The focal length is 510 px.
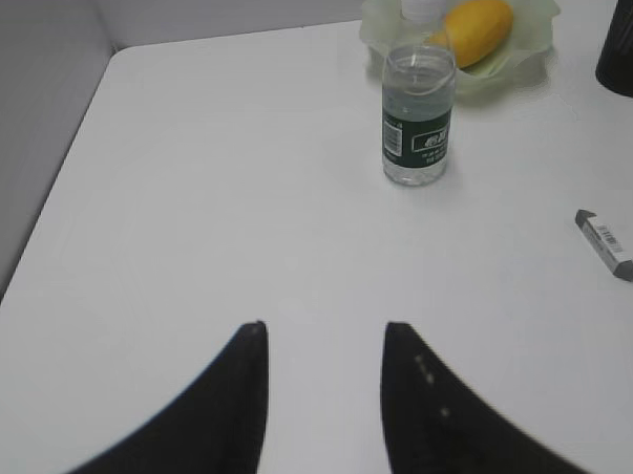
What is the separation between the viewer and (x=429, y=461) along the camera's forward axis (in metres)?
0.078

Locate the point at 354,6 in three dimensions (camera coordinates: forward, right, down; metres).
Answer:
(0.666, 0.049, -0.299)

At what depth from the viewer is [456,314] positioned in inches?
15.17

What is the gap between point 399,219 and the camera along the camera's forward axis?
450mm

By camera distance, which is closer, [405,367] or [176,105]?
[405,367]

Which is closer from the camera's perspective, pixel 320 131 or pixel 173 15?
pixel 320 131

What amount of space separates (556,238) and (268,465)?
0.916 ft

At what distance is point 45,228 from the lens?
1.604ft

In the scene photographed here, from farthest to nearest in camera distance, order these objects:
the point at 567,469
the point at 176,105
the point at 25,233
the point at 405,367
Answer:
the point at 176,105
the point at 25,233
the point at 405,367
the point at 567,469

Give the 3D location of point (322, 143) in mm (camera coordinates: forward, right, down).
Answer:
(526, 6, -96)

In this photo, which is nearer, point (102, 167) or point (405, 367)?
point (405, 367)

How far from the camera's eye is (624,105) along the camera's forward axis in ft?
1.681

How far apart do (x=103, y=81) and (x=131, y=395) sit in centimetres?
43.6

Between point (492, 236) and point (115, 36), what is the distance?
559 mm

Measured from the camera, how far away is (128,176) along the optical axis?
0.524 m

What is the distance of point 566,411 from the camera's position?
33.5 cm

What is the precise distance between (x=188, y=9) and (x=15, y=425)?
20.55 inches

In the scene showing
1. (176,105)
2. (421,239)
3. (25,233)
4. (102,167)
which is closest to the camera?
(421,239)

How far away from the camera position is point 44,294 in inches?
17.28

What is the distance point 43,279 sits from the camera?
17.68 inches

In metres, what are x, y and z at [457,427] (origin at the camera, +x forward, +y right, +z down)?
(0.077, 0.021, 0.028)

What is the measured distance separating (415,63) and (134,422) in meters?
0.328

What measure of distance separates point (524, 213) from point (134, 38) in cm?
55.0
